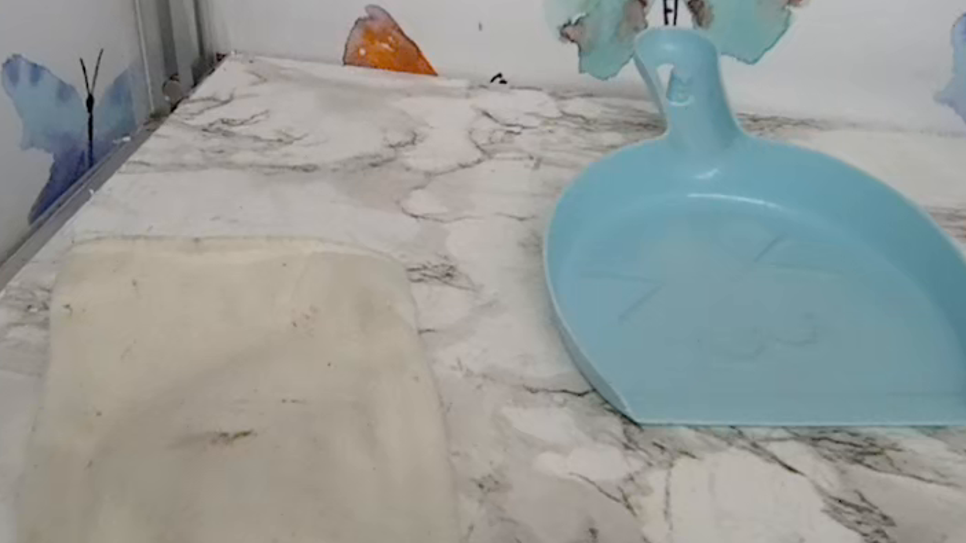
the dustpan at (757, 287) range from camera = 335 mm.
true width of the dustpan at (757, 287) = 139 mm.
